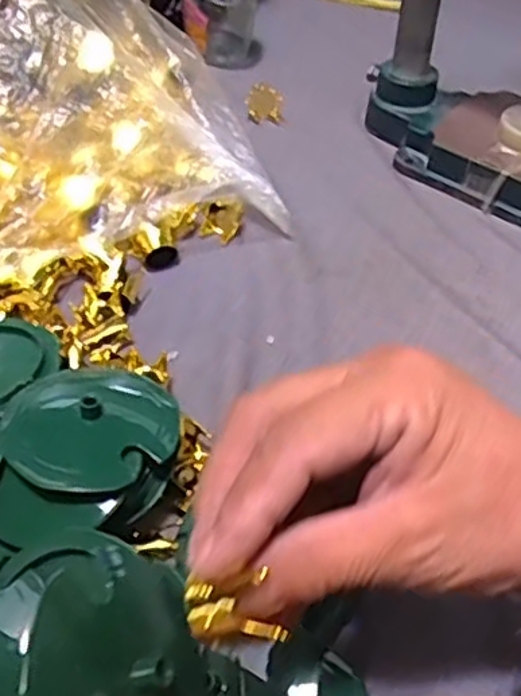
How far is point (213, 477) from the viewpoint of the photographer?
23.4 centimetres

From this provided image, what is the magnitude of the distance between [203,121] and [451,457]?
0.398 m

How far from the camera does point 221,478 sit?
22.9 cm

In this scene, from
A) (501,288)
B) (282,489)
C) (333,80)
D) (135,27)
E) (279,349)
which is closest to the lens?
(282,489)

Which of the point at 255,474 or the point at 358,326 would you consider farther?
the point at 358,326

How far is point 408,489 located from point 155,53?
460 millimetres

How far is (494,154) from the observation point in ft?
1.849

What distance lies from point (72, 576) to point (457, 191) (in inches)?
15.78

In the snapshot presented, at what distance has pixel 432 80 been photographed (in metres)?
0.612

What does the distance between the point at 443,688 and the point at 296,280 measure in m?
0.257

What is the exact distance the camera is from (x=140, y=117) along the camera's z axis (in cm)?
53.0

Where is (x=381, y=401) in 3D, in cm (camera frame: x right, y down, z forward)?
(3.4, 1.5, 22.1)

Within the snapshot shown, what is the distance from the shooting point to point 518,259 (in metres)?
0.529

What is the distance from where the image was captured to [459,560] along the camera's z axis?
22.2cm

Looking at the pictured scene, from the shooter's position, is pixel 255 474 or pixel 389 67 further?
pixel 389 67

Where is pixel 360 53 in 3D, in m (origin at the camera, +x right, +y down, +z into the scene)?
(0.094, -0.278, 0.744)

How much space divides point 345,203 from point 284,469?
375mm

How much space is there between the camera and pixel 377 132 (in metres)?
0.637

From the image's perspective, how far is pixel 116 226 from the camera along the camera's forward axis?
1.572ft

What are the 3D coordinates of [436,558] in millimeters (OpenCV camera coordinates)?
(50, 59, 222)

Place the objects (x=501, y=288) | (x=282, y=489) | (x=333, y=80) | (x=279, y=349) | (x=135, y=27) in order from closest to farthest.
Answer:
(x=282, y=489) < (x=279, y=349) < (x=501, y=288) < (x=135, y=27) < (x=333, y=80)

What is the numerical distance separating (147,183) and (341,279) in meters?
0.136

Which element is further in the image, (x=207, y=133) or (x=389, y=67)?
(x=389, y=67)
